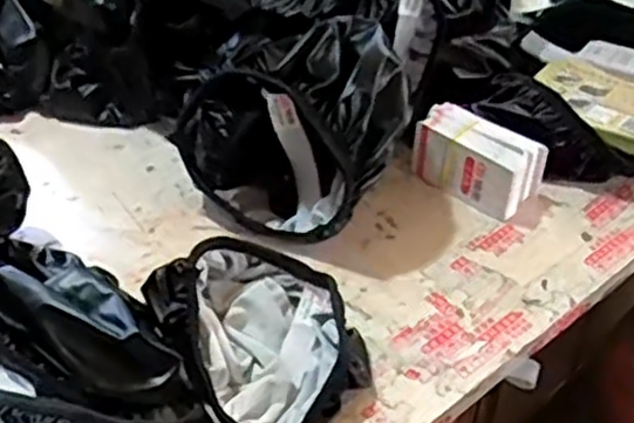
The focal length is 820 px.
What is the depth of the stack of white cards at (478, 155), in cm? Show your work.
Edge pixels: (415, 131), (539, 188)
Real span ≈ 12.2 cm
Span in pixels = √((539 - 415)² + (188 - 131)²) = 136 px
Depth = focal length · real span / span in pixels = 820 · 12.2 / 136 = 73.6 cm
